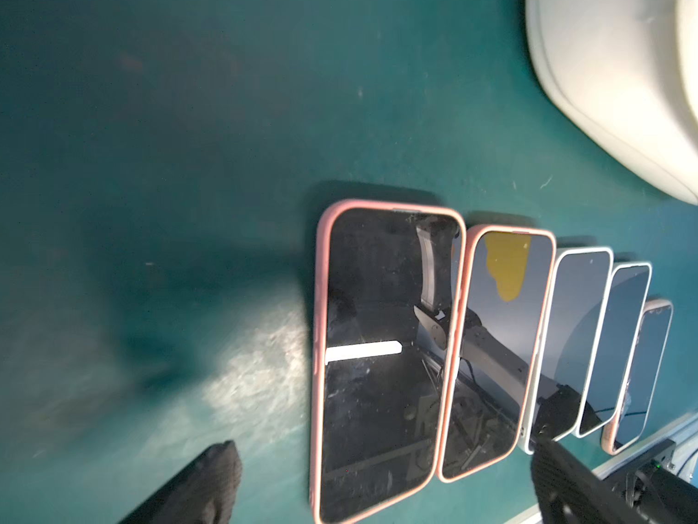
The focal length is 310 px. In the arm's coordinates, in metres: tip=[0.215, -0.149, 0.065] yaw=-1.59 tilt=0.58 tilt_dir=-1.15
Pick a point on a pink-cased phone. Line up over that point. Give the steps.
Pink-cased phone: pixel (348, 204)
Spot straight below the gripper: (330, 371)
Error right in the image: about 0.010 m
Error up in the image: about 0.066 m
Image right, in the arm's axes = (cos(yaw), sin(yaw)) = (cos(-1.59), sin(-1.59)) = (-0.019, -1.000)
Image up, in the arm's axes = (-sin(yaw), cos(yaw)) = (1.000, -0.019)
Move = error right * image right + error up * image up = 0.010 * (-0.019, -1.000) + 0.066 * (1.000, -0.019) = (0.066, -0.011) m
Target = tip + move = (0.215, -0.149) + (0.066, -0.011) = (0.281, -0.160) m
Distance to move = sqrt(0.066^2 + (-0.011)^2) = 0.067 m
Lined up already (within 0.02 m)? 0.067 >= 0.02, so no
